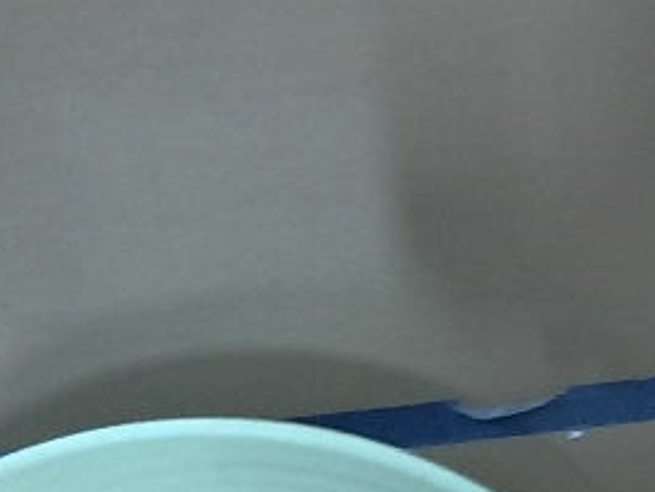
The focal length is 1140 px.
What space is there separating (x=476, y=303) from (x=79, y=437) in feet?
0.273

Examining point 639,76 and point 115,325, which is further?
point 115,325

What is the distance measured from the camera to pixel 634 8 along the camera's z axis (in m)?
0.222

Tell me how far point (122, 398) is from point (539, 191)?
99mm

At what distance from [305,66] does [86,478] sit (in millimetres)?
94

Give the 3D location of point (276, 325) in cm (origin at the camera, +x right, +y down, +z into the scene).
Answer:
(-1.1, 1.7, 24.4)

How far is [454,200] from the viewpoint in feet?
0.767

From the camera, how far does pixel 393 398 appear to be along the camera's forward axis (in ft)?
0.800

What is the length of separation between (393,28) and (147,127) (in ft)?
0.174

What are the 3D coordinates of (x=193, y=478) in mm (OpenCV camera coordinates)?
(-27, 48, 240)

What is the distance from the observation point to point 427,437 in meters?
0.245

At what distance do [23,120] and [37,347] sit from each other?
47 mm

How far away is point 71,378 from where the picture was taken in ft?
0.824

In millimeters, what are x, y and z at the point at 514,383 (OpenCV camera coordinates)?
(40, 29, 240)

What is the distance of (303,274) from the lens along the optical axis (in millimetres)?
241

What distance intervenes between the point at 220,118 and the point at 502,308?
6.9 centimetres

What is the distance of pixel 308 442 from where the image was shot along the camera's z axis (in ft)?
0.739

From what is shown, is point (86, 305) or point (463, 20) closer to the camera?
point (463, 20)

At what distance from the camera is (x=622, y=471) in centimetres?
24.1

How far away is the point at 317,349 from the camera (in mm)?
244
